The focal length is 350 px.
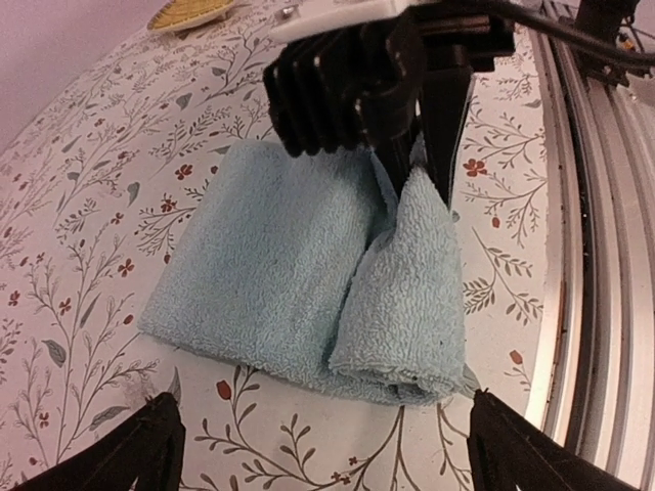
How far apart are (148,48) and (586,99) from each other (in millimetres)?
618

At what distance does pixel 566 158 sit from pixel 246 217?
254 mm

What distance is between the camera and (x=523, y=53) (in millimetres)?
326

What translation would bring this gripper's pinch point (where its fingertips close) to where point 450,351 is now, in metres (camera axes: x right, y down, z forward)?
(0.046, -0.011, 0.025)

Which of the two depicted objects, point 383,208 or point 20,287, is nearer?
point 383,208

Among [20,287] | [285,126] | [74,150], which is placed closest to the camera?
[285,126]

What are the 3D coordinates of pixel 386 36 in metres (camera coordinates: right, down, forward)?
(0.013, -0.043, 0.065)

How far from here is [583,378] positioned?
15.9cm

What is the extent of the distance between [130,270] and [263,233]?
0.346 ft

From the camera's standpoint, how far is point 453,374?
117 millimetres

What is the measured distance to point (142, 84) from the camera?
386mm

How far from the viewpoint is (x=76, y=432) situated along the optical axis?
15.8 cm

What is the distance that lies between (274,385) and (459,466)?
0.334 feet

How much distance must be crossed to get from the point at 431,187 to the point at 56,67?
644mm

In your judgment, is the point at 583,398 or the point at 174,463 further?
the point at 583,398

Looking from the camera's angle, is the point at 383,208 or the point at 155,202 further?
the point at 155,202

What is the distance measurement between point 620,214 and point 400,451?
226 mm

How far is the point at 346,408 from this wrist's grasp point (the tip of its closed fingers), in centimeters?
7.2

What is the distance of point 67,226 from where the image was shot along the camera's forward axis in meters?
0.257

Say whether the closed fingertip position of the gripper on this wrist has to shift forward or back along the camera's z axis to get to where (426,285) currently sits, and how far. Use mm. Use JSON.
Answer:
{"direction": "forward", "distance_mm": 34}

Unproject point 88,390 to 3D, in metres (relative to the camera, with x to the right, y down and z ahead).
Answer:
(-0.151, 0.096, 0.173)

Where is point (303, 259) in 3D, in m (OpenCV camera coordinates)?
(-0.011, 0.010, 0.187)

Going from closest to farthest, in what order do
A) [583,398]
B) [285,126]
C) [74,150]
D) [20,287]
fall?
1. [285,126]
2. [583,398]
3. [20,287]
4. [74,150]

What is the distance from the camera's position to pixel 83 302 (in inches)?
8.27

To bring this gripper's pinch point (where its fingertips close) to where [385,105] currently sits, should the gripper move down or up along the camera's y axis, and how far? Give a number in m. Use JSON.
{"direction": "up", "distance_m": 0.080}

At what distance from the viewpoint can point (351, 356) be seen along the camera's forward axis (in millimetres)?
127

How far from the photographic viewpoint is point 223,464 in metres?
0.146
